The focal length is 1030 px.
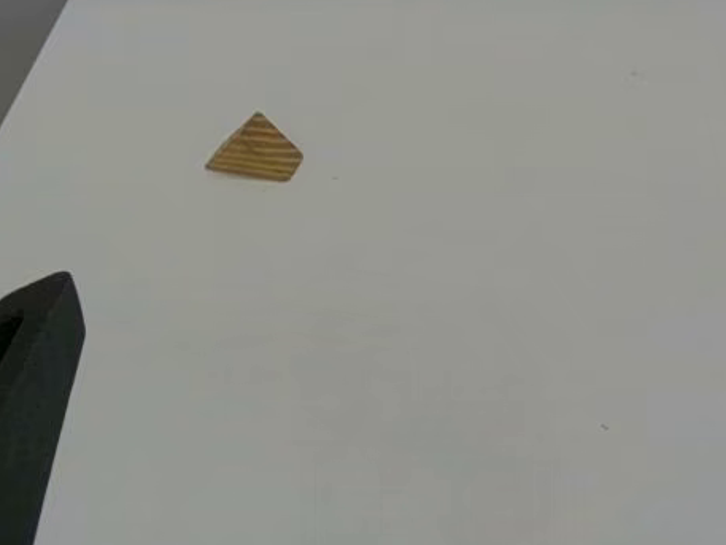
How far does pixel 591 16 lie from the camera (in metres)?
0.667

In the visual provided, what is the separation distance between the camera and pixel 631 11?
672 millimetres

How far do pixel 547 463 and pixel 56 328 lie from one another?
0.312 m

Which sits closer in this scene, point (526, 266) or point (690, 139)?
point (526, 266)

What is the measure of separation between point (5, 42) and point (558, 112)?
0.444 m

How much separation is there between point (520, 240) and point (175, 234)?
6.73 inches

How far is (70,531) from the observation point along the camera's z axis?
385 millimetres

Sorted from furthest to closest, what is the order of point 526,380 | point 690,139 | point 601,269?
1. point 690,139
2. point 601,269
3. point 526,380

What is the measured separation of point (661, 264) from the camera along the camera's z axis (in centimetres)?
48.3

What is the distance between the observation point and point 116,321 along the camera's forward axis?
1.548 ft

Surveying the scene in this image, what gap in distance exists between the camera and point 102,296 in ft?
1.594

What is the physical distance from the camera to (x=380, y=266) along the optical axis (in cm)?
49.1

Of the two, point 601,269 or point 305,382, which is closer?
point 305,382

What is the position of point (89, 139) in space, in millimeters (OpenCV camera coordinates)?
(-152, -74, 588)

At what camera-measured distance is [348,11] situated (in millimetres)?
689

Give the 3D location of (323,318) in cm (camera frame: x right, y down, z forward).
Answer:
(-1.7, 2.1, 46.6)

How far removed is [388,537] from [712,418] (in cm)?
14.3

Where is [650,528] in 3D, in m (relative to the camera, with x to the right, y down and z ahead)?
(0.107, 0.095, 0.370)

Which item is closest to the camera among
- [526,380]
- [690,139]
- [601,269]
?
[526,380]

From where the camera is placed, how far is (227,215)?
0.528m

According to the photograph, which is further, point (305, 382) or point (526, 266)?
point (526, 266)

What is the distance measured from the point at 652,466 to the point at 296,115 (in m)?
0.303
